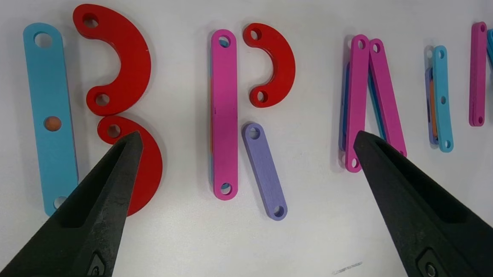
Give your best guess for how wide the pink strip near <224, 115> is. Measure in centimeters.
Close to 2.1 centimeters.
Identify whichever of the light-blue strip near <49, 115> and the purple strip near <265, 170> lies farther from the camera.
That's the purple strip.
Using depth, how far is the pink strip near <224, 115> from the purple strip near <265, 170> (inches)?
Estimated: 2.3 inches.
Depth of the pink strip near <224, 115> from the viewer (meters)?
About 0.212 meters from the camera.
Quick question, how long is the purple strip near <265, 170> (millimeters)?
I'd guess 88 millimeters.
